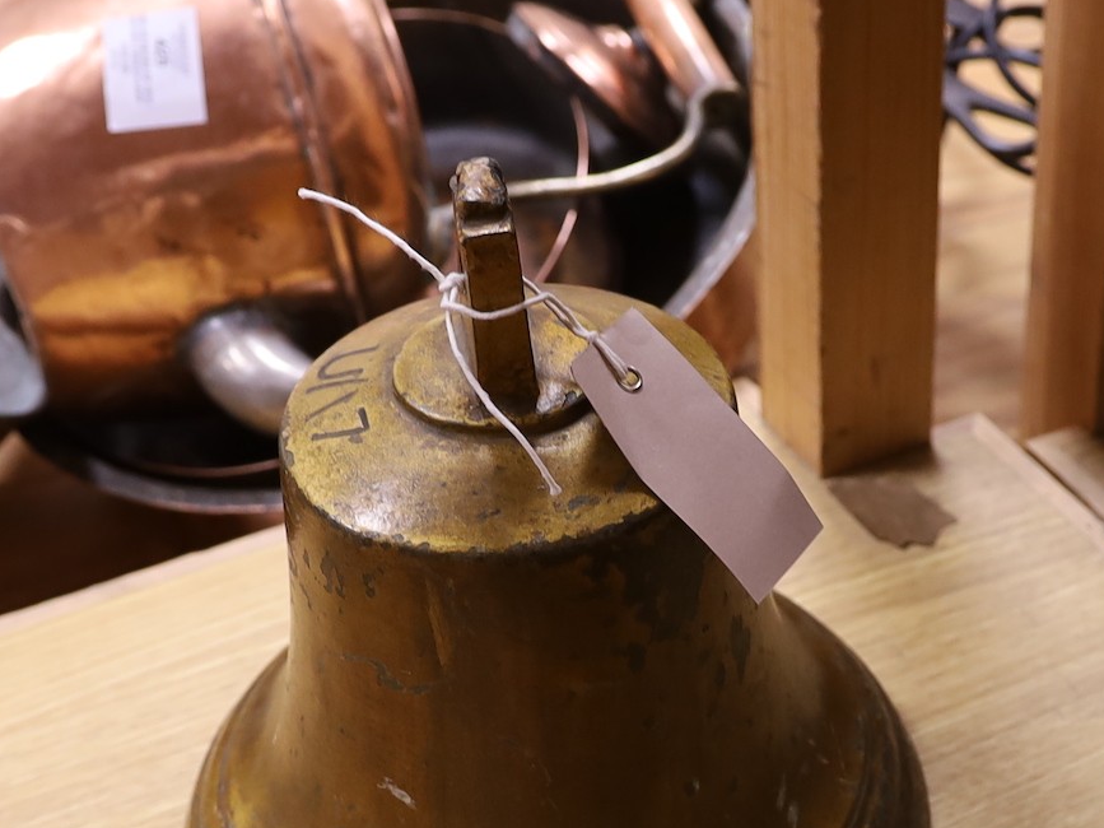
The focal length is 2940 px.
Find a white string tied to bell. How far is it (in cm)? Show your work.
Position in the image: (487, 315)
Edges: (302, 187), (638, 389)
Size in the image = √((638 − 302)² + (389 − 187)²) = 392 px
True size ≈ 10.5 cm
Distance = focal length × true size / size in the image = 2940 × 10.5 / 392 = 78.8 cm
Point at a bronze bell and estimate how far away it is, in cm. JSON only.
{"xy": [531, 749], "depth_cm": 80.8}
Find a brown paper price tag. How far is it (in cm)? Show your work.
Position in the image: (699, 455)
Edges: (605, 330), (790, 567)
Size in the image = √((790 − 605)² + (567 − 330)²) = 301 px
True size ≈ 7.9 cm
Distance = focal length × true size / size in the image = 2940 × 7.9 / 301 = 77.2 cm
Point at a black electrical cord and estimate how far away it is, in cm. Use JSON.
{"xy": [996, 52], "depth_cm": 136.9}
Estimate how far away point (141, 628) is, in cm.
102.1
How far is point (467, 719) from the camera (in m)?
0.803
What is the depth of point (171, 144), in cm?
107.6
